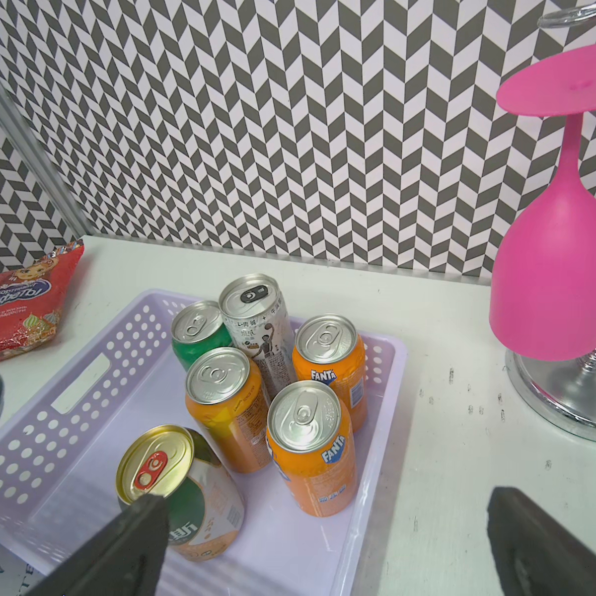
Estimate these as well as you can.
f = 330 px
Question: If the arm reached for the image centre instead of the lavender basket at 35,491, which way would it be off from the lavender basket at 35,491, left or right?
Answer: Right.

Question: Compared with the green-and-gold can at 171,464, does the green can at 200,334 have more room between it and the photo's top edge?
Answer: No.

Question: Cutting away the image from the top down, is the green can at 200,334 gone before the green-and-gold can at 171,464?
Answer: Yes.

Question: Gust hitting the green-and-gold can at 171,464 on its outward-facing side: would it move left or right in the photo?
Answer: Right.

